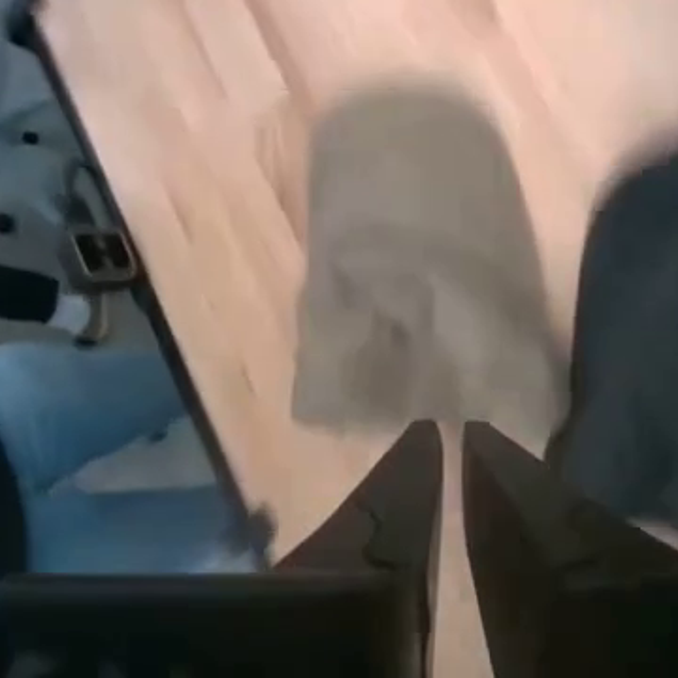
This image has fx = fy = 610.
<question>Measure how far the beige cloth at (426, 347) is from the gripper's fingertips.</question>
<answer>19.2 cm</answer>
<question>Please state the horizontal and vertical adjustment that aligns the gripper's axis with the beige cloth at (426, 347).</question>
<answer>right 0.5 cm / down 5.2 cm</answer>
